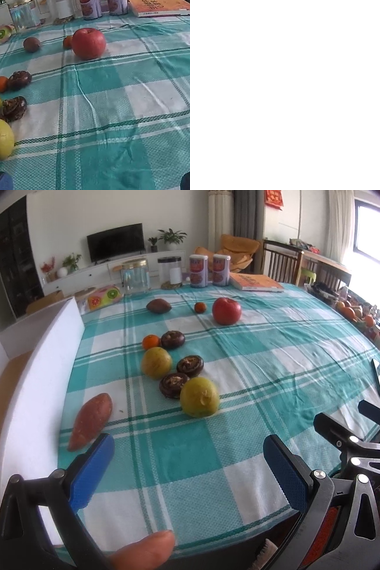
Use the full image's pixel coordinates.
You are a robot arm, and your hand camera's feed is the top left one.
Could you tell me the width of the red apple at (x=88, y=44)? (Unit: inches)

2.6

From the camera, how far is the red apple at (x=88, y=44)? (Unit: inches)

13.9

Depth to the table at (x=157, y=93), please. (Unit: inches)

11.0

